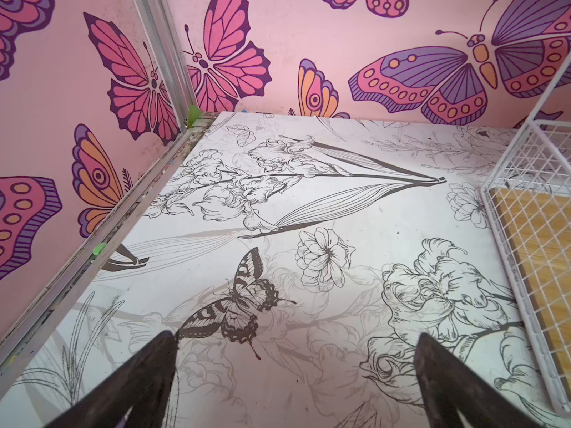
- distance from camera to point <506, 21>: 30.0 cm
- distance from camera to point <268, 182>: 30.1 cm
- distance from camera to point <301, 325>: 18.6 cm
